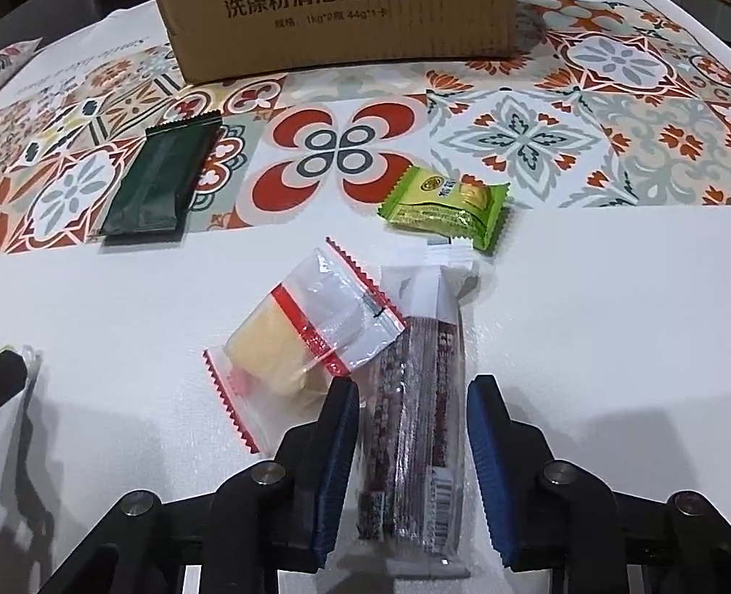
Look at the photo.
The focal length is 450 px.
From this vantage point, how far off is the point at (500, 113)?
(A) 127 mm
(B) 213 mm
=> B
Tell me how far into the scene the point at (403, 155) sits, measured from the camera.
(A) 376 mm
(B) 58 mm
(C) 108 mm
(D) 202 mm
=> D
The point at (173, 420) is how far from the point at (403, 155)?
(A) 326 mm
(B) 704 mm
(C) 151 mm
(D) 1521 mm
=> C
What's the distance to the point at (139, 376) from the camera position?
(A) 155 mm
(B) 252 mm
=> A
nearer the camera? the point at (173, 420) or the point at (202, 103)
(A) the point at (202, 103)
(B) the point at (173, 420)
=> B
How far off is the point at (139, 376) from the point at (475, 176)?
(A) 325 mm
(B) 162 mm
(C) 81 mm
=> B
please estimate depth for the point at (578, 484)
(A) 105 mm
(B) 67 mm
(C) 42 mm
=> B
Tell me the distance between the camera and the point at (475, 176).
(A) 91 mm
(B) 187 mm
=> B
